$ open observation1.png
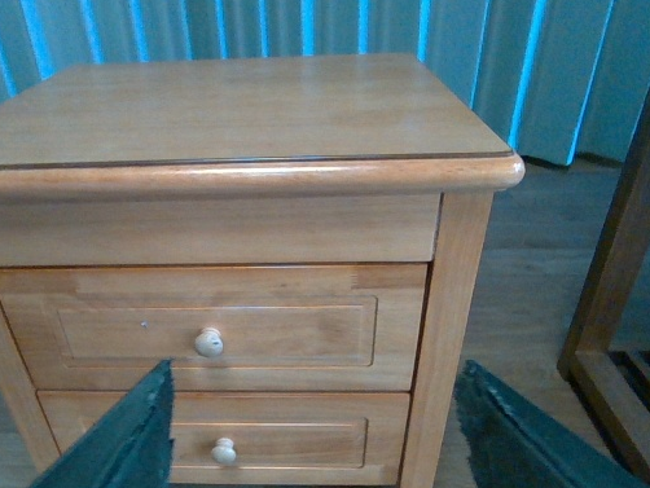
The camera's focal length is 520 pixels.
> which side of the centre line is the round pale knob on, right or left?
Left.
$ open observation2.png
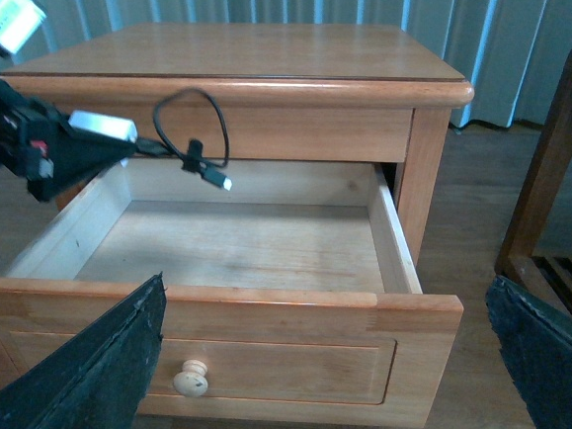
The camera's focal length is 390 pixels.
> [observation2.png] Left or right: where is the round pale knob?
Left.
